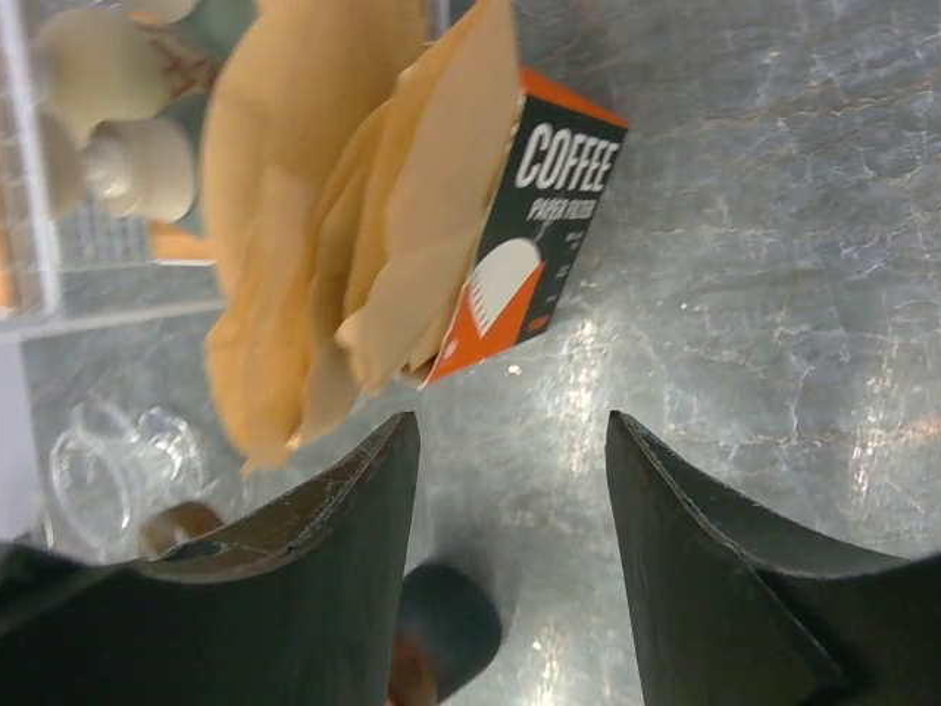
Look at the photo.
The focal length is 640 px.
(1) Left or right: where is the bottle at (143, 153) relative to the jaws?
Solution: left
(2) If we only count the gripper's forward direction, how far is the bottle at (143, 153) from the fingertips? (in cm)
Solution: 16.2
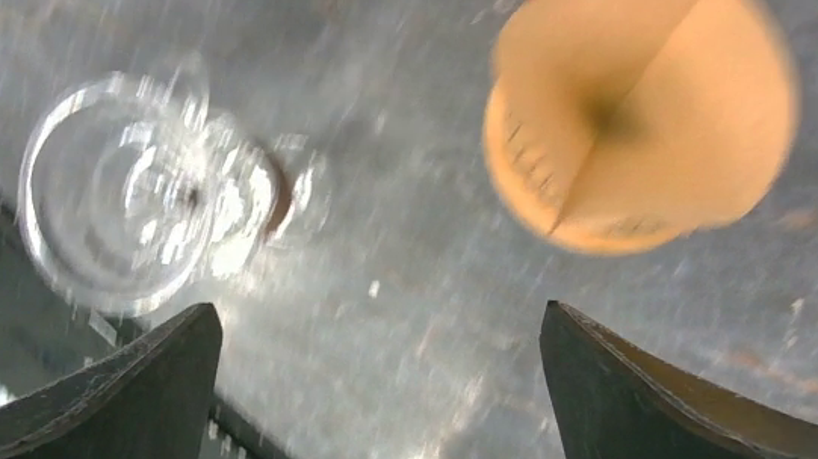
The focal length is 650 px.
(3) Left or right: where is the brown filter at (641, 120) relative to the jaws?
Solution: right
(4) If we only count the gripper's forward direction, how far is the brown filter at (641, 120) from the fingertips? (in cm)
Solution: 15.2
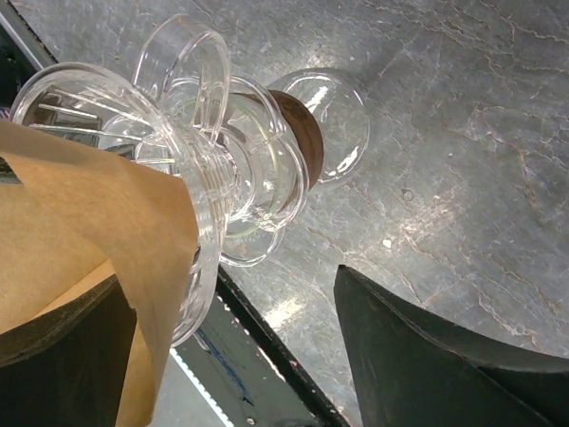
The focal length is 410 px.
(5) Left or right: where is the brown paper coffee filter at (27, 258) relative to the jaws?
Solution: left
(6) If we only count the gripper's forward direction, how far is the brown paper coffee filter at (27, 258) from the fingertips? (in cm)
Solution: 0.9
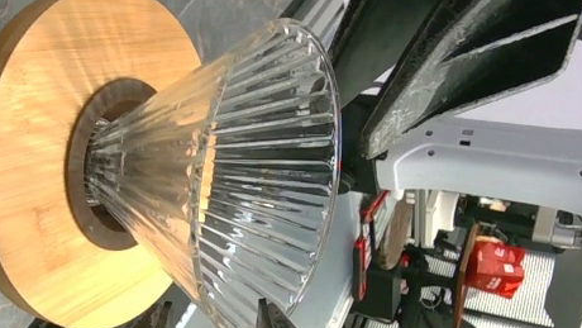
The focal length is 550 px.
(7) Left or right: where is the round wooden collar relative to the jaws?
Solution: left
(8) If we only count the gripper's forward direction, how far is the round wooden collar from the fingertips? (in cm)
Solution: 8.0
